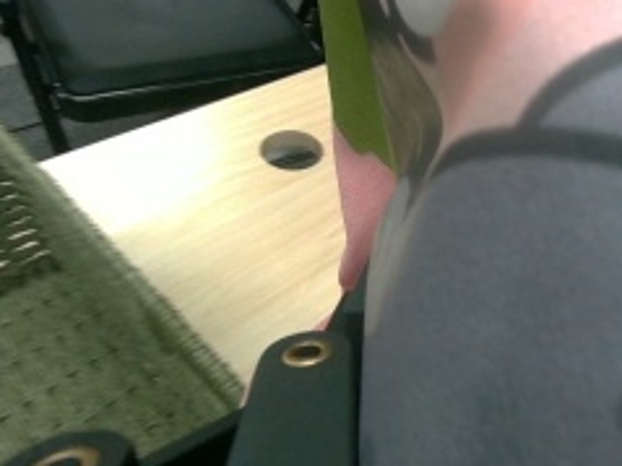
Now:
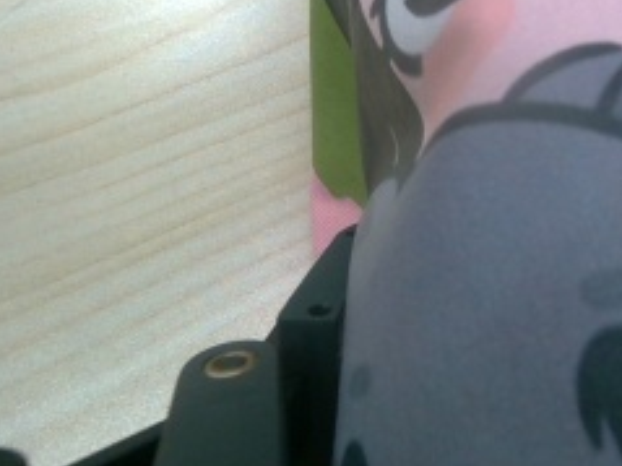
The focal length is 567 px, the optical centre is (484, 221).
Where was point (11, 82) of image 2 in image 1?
[316, 322]
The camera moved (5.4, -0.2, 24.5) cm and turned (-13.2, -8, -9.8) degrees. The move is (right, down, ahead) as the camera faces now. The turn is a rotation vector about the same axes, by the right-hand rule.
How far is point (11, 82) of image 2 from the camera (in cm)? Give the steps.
In image 1: (316, 322)
Lens distortion: small
Corrected for the turn = (316, 322) rotated by (13.2, 8, 9.8) degrees = (397, 167)
Parallax in x = 397 - 11 = 386 px
Pixels from centre = 397 - 484 = -87 px
Depth = (focal length * move right - pixels from centre * move ahead) / parallax = (567 * 5.4 - (-87) * 24.5) / 386 = (3061.8 - (-2131.5)) / 386 = 5193.3 / 386 = 13.5 cm
